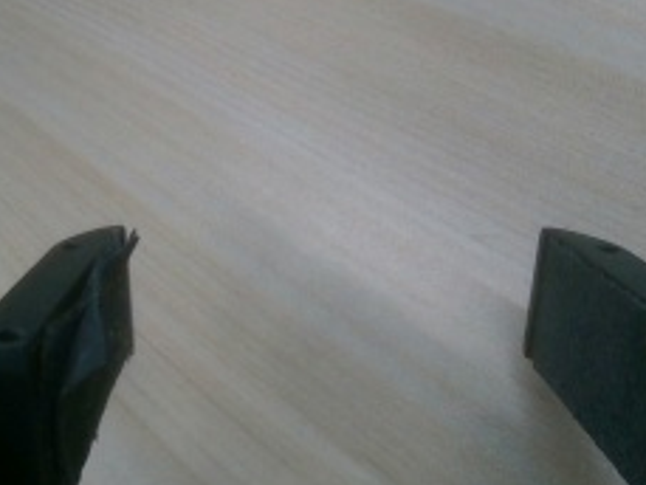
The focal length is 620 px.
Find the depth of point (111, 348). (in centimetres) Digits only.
8.6
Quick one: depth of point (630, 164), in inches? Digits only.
5.1
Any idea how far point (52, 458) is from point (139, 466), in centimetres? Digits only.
6.4
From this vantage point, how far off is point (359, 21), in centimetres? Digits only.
15.8
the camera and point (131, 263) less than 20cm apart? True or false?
True.
